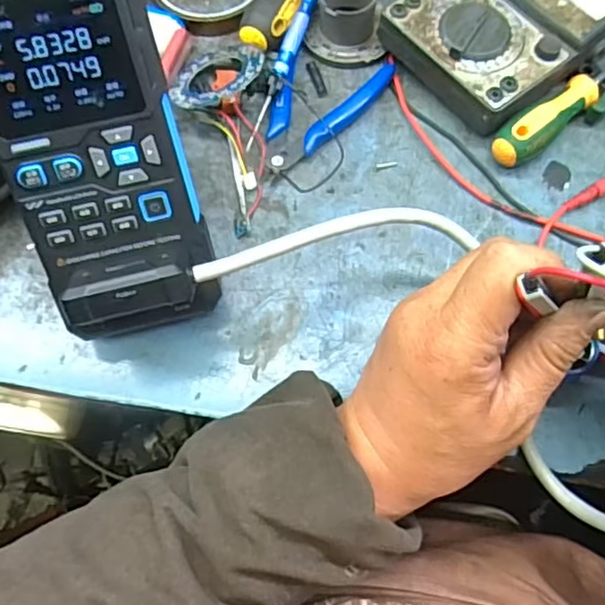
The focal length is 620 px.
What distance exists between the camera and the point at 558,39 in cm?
38.5

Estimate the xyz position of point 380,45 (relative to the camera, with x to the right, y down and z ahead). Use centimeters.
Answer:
(5.6, -18.4, 43.2)

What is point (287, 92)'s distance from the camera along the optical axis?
0.41m

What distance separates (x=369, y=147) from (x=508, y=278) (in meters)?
0.20

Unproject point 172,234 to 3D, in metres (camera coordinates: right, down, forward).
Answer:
(-0.069, -0.036, 0.329)

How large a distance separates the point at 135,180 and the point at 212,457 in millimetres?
142

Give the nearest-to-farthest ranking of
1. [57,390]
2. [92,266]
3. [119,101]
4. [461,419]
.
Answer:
[461,419], [119,101], [92,266], [57,390]

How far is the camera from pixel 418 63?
0.41 meters

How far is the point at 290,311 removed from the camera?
0.37m

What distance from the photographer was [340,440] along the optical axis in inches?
10.98

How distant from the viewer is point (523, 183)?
0.40 m

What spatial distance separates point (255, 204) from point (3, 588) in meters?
0.24

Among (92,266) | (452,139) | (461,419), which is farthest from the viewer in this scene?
(452,139)

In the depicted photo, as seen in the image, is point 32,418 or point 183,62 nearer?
point 32,418

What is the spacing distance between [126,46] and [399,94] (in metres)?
0.20

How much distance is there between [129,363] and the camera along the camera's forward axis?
37.0 centimetres

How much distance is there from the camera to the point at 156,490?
306 millimetres

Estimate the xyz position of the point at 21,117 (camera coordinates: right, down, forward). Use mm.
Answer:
(-131, -87, 293)

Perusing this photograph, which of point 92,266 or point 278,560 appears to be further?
point 92,266

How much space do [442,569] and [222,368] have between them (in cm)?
16.8

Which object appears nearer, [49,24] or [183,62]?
[49,24]

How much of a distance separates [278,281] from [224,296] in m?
0.03

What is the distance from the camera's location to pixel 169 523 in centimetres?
28.7
